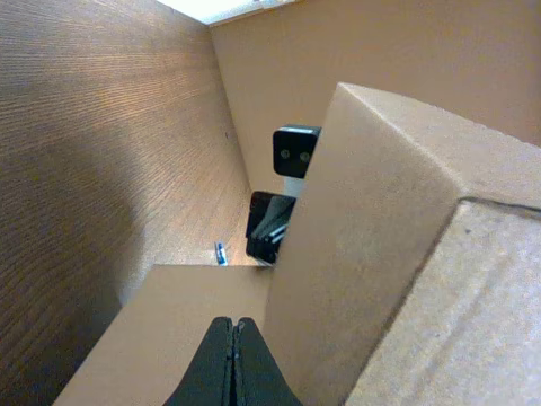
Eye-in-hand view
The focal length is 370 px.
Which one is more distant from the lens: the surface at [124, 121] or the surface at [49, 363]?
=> the surface at [124, 121]
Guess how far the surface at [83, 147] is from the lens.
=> roughly 27.7 centimetres
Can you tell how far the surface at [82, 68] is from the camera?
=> roughly 29.7 centimetres
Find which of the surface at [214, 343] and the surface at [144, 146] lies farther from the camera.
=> the surface at [144, 146]
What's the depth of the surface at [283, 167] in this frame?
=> roughly 32.8 centimetres
